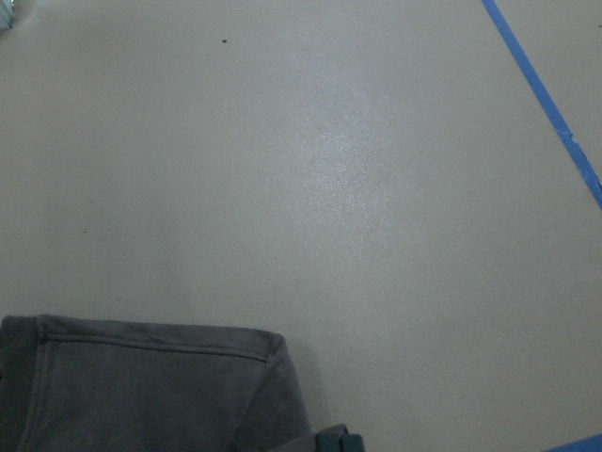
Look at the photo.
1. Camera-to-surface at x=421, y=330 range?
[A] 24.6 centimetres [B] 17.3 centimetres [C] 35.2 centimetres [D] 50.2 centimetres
[A]
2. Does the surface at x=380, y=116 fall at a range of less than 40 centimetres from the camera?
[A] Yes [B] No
[A]
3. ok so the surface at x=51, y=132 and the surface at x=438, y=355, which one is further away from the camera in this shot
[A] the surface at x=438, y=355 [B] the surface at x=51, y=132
[B]
